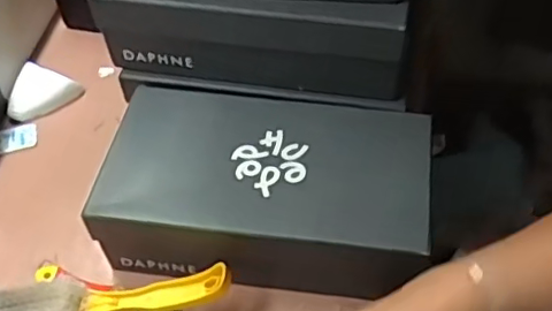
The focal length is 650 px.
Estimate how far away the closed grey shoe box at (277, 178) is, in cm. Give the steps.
Edges: (92, 185), (429, 221)
Physical size: about 32.9 cm
Size in the image = sqrt((429 - 92)^2 + (221 - 185)^2) = 339 px
Depth = focal length * physical size / size in the image = 650 * 32.9 / 339 = 63.1 cm
